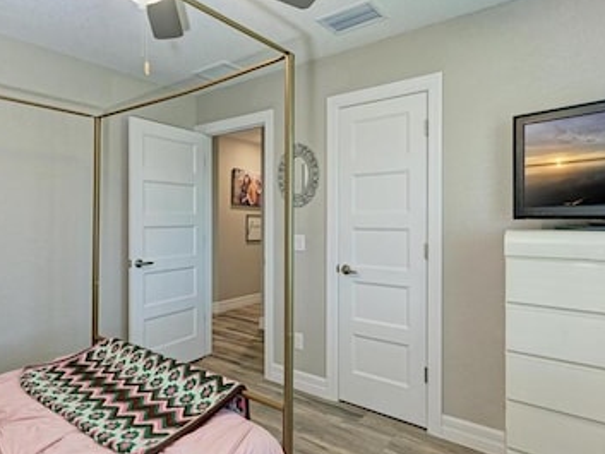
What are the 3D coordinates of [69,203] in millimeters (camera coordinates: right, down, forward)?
(-1768, -185, 2903)

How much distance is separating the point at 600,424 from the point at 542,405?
7.8 inches

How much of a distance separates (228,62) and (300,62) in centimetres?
57

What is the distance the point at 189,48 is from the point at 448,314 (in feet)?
8.25

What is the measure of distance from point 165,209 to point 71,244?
775mm

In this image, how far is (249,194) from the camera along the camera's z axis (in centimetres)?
607

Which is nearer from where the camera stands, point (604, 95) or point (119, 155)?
point (604, 95)

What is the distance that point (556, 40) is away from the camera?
2.14m

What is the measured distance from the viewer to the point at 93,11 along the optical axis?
7.38 feet

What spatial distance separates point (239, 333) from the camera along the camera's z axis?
462cm

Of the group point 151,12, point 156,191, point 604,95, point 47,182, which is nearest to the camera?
point 151,12

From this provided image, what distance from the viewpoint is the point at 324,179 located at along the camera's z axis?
117 inches

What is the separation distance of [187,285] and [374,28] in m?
2.57

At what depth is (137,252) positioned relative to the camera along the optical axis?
124 inches

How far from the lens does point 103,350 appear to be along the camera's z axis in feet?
6.86

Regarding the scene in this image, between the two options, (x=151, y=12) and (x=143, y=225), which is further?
(x=143, y=225)

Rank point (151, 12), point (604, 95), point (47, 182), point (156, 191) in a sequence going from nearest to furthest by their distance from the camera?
1. point (151, 12)
2. point (604, 95)
3. point (47, 182)
4. point (156, 191)

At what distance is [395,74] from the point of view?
266cm

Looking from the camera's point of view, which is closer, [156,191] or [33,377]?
[33,377]

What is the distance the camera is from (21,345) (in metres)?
2.64

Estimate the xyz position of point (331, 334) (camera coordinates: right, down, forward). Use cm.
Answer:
(20, 79, 297)

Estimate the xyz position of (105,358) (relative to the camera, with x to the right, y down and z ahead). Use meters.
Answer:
(-1.02, 0.67, 2.01)

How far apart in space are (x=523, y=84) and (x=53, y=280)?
130 inches
